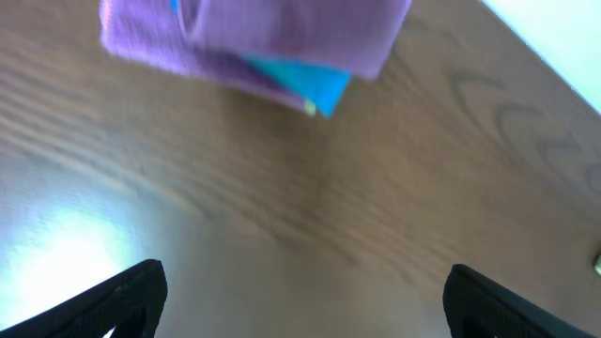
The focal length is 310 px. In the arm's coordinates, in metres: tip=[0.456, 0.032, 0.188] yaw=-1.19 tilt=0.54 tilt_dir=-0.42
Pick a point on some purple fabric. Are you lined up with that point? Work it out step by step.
Purple fabric: at (331, 33)
Where the gripper would land: (214, 188)
Gap right in the picture ≈ 0.056 m
Gap up in the picture ≈ 0.109 m
Picture right, in the arm's axes = (cos(yaw), sin(yaw)) = (cos(-1.19), sin(-1.19)) = (0.372, -0.928)
Picture up, in the arm's axes = (-sin(yaw), cos(yaw)) = (0.928, 0.372)
Move = gap right × picture right + gap up × picture up = 0.056 × (0.372, -0.928) + 0.109 × (0.928, 0.372) = (0.122, -0.011) m
New position = tip + move = (0.456, 0.032) + (0.122, -0.011) = (0.578, 0.021) m
Distance to move = √(0.122² + (-0.011)²) = 0.122 m
Lined up (within 0.02 m)? 0.122 ≥ 0.02, so no
